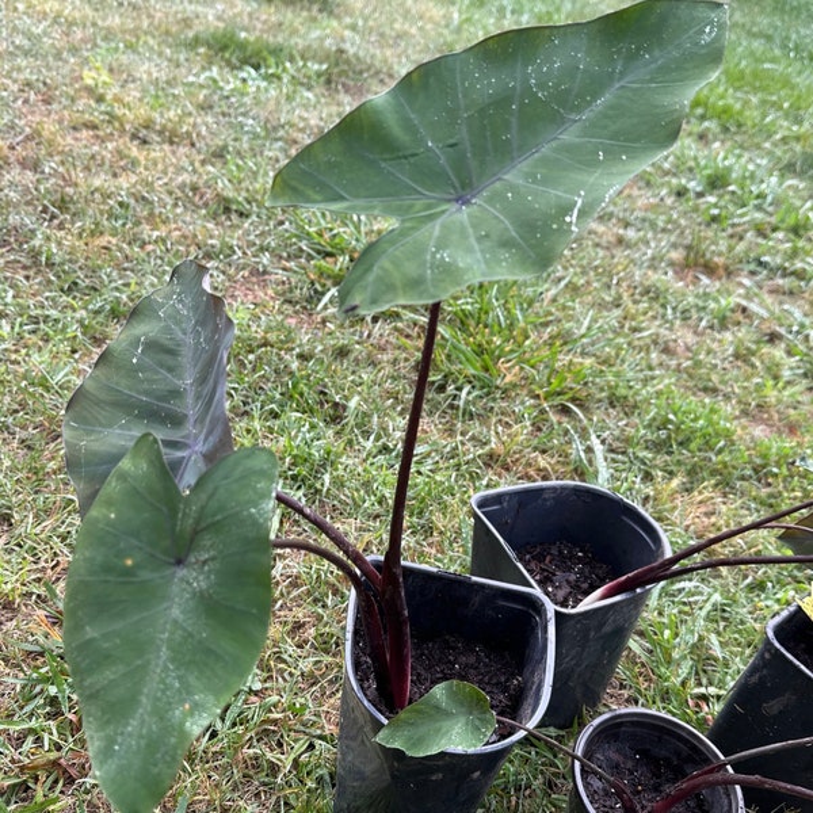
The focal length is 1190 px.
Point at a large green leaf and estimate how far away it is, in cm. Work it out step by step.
Position in the image: (156, 386)
Endpoints: (83, 511), (205, 270)
Apparent size = √((205 − 83)² + (511 − 270)²) = 270 px
Physical size ≈ 18.2 cm
Depth = focal length × physical size / apparent size = 1190 × 18.2 / 270 = 80.2 cm
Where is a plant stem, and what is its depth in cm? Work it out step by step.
Position in the image: (397, 534)
Endpoints: (397, 709), (430, 306)
Apparent size = √((430 − 397)² + (709 − 306)²) = 404 px
Physical size ≈ 28.2 cm
Depth = focal length × physical size / apparent size = 1190 × 28.2 / 404 = 83.1 cm
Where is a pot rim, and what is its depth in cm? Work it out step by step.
Position in the image: (474, 580)
Endpoints: (344, 634), (553, 667)
Apparent size = √((553 − 344)² + (667 − 634)²) = 212 px
Physical size ≈ 15.7 cm
Depth = focal length × physical size / apparent size = 1190 × 15.7 / 212 = 88.1 cm
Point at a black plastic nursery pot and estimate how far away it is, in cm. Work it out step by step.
Position in the image: (591, 533)
Endpoints: (545, 484), (596, 703)
Apparent size = √((596 − 545)² + (703 − 484)²) = 225 px
Physical size ≈ 19.5 cm
Depth = focal length × physical size / apparent size = 1190 × 19.5 / 225 = 103.1 cm
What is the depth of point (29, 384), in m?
1.27
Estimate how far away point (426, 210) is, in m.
0.73
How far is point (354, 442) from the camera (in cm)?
128.5
